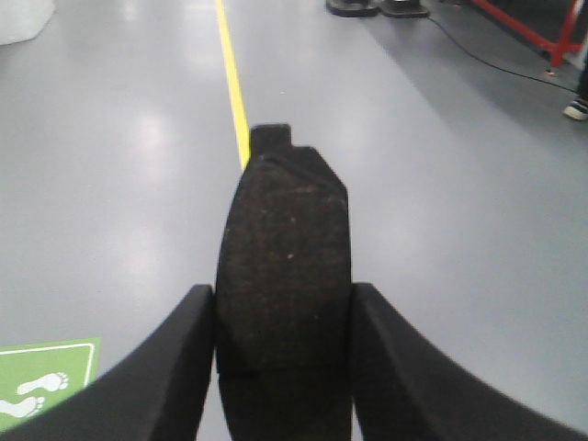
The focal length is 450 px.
The distance from the camera to point (147, 294) is 1.35 m.
The z-distance from the camera to point (290, 336) is 0.14 m.
Point (167, 401) has a depth from the camera of 0.07 m.
Comparing how far point (420, 195) and point (547, 324) are from the camera, the farther is point (420, 195).
In camera coordinates, point (198, 85) has a depth of 2.43 m.
A string stretched from point (30, 273) to point (420, 195) would measure 1.38 m.
The distance from the camera to point (30, 273) is 1.41 m.
The actual distance between point (167, 401) and point (547, 324) is close to 1.51 m.
